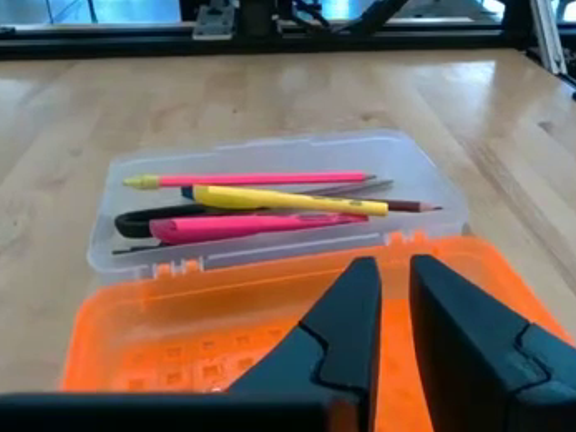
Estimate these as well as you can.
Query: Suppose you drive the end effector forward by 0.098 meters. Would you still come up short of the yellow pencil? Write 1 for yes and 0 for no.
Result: 1
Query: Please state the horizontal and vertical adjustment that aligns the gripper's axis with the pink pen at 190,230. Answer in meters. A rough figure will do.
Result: Left 0.10 meters, then down 0.08 meters.
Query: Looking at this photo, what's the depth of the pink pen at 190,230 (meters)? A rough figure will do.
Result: 0.32 meters.
